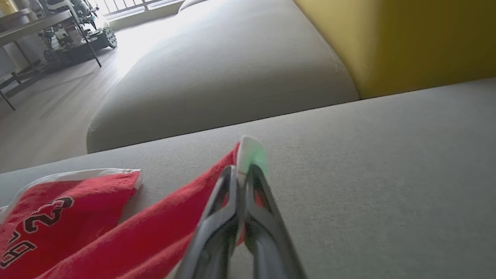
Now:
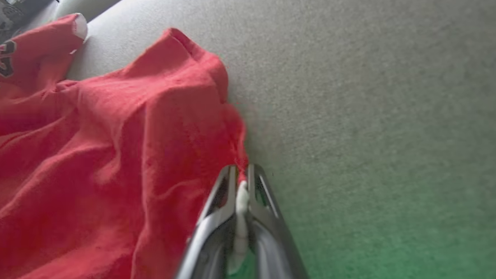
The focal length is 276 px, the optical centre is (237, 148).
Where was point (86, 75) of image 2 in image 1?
hidden
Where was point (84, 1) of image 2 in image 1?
[135, 108]
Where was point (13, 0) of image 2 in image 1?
[57, 46]
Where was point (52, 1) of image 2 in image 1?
[91, 59]
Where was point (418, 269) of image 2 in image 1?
out of view
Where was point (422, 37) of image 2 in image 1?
out of view
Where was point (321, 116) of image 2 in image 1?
out of view
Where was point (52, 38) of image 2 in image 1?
[117, 197]
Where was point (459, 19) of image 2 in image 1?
out of view
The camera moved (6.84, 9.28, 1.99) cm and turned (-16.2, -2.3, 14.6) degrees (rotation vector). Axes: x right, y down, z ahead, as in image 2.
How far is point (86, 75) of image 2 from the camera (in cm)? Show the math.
Same point in image 1: hidden, so can't triangulate
Depth ≈ 22.0 cm
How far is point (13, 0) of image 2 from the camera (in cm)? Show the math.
Same point in image 1: (57, 46)
Lens distortion: too large to triangulate
Depth ≈ 237.0 cm
